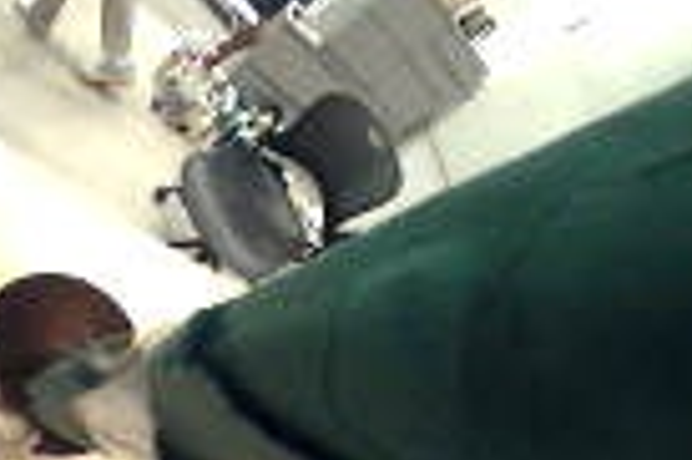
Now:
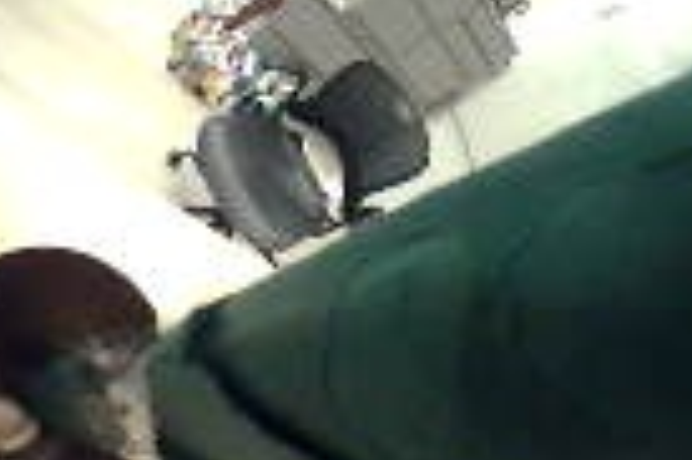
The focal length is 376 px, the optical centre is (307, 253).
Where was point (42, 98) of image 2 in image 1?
[33, 142]
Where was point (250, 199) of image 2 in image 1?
[233, 231]
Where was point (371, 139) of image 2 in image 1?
[346, 167]
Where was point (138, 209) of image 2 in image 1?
[127, 245]
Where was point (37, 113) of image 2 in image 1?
[29, 156]
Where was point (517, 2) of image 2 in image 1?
[484, 25]
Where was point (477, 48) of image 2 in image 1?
[447, 73]
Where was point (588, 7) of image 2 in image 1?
[555, 24]
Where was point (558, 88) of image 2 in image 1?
[528, 108]
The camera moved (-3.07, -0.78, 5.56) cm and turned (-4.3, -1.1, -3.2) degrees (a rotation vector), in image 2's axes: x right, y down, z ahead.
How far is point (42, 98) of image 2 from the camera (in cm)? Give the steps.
Match in image 1: (33, 142)
Lens distortion: too large to triangulate
Estimated depth ≈ 111.9 cm
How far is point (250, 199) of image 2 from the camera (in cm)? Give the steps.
Match in image 1: (233, 231)
Lens distortion: small
Without the rotation = (233, 231) rotated by (4.3, 1.1, 3.2) degrees = (242, 199)
Shift in x = 242 - 250 = -8 px, too small to triangulate
Estimated depth ≈ 104.6 cm
